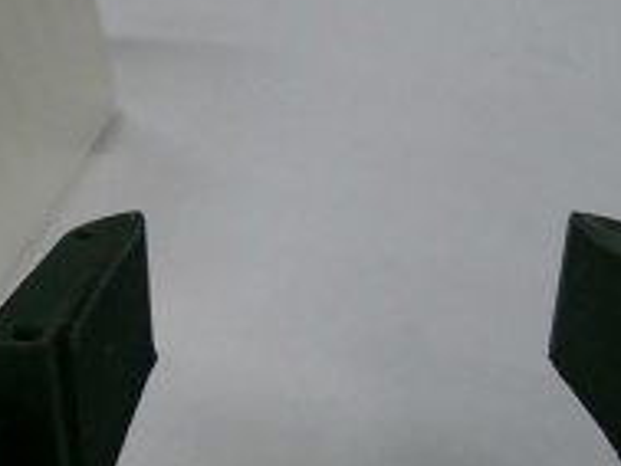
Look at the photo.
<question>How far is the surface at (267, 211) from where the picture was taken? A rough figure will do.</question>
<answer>9 inches</answer>
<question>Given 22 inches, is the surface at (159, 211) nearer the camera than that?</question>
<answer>yes</answer>
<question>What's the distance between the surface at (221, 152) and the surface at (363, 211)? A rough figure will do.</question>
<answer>2 inches</answer>
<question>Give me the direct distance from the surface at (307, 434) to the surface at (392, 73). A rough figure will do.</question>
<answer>6 inches</answer>
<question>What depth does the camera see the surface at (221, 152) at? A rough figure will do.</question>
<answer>10 inches</answer>
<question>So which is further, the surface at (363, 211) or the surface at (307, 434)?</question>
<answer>the surface at (363, 211)</answer>
